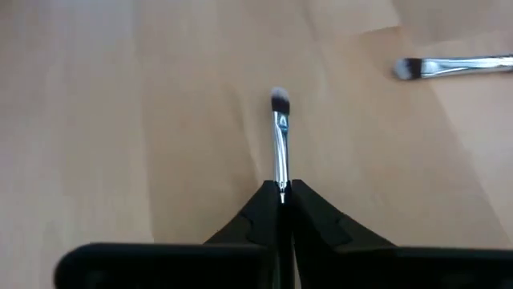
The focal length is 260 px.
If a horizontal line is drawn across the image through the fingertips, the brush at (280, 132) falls above it.
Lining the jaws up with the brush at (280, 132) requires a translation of 0.0 in left and 0.8 in up.
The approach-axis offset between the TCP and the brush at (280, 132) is 0.6 in.
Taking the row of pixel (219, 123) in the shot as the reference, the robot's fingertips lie below it.
